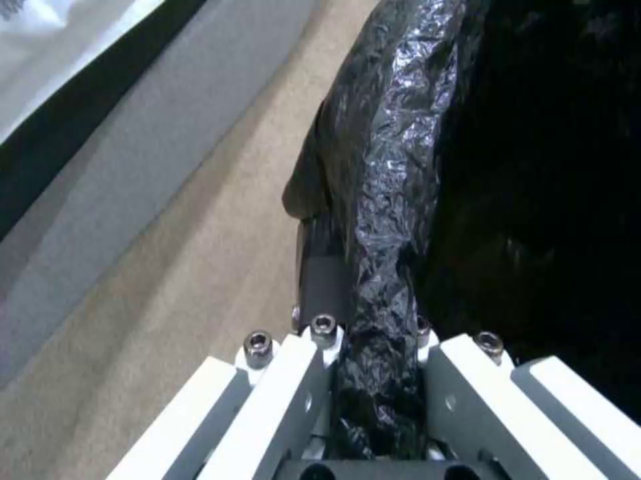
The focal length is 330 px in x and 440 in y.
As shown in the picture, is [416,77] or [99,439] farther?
[99,439]

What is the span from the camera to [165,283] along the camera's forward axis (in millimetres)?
485

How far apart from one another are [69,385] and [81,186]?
0.199 m

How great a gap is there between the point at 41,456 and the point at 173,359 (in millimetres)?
164

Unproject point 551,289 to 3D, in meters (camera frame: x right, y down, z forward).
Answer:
(0.157, 0.024, 0.222)

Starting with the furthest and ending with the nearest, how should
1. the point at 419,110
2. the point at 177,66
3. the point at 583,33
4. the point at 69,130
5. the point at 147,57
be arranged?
the point at 177,66, the point at 147,57, the point at 69,130, the point at 583,33, the point at 419,110

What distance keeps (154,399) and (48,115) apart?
0.276 m

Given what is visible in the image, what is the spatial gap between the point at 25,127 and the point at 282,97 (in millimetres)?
451

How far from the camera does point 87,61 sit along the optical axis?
258 millimetres

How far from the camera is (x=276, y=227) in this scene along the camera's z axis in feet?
1.749

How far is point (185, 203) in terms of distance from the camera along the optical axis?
1.778ft

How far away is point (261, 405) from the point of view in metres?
0.070

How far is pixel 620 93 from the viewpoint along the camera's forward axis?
16.1cm

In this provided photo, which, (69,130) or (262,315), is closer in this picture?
(69,130)

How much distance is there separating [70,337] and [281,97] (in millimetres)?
462

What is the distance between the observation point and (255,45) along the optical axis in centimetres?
57.6

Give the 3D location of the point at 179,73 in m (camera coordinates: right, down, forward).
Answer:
(-0.196, -0.175, 0.448)

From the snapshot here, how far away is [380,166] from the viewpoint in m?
0.100

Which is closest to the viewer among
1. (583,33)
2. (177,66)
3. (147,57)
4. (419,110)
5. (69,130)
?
(419,110)

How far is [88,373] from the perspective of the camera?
0.430 m

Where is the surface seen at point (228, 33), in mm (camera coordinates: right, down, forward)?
(-145, -242, 502)

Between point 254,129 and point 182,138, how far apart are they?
146mm

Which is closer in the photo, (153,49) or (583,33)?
(583,33)
